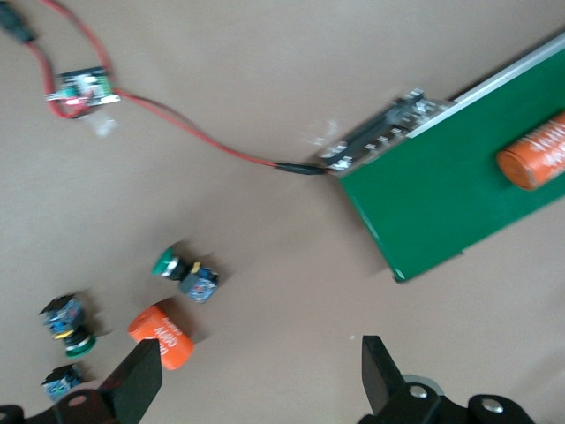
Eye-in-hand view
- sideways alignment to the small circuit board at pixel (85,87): Left 198 mm.
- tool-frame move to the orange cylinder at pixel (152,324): Left 162 mm; down 102 mm; forward 267 mm.
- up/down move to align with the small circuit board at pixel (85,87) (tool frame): Up 178 mm.
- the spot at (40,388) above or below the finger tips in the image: Below.
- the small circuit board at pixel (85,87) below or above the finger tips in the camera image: Above.
